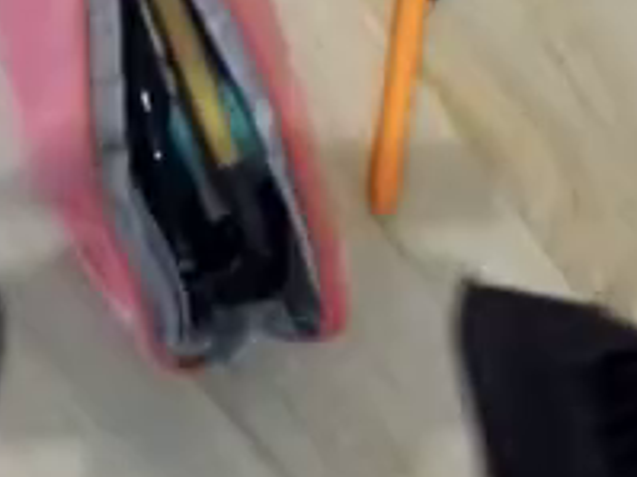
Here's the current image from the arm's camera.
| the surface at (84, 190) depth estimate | 37.3 centimetres. |
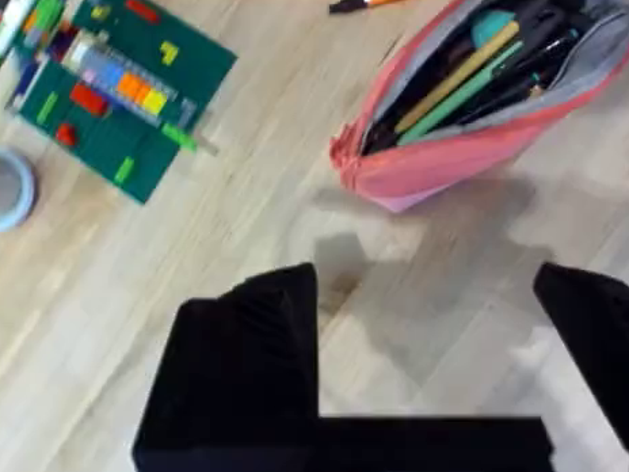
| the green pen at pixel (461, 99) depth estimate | 36.6 centimetres. |
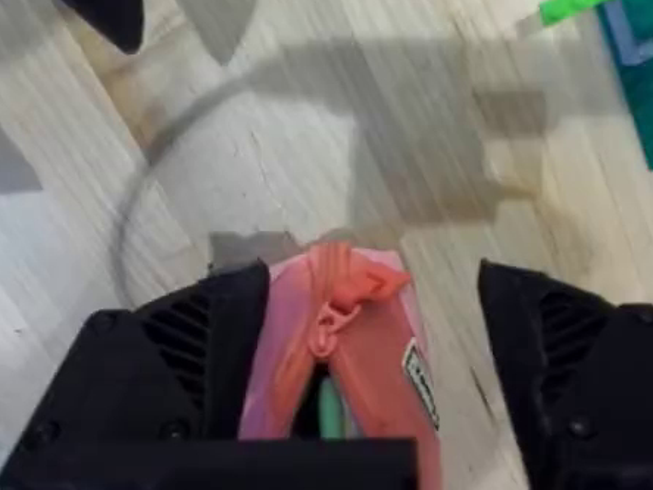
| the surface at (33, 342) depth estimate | 27.2 centimetres. |
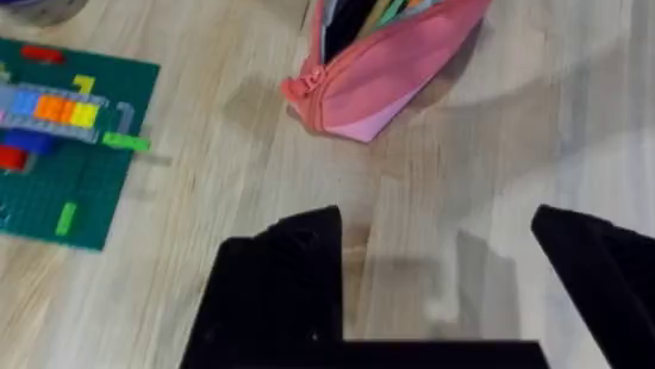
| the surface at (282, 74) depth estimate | 37.1 centimetres. |
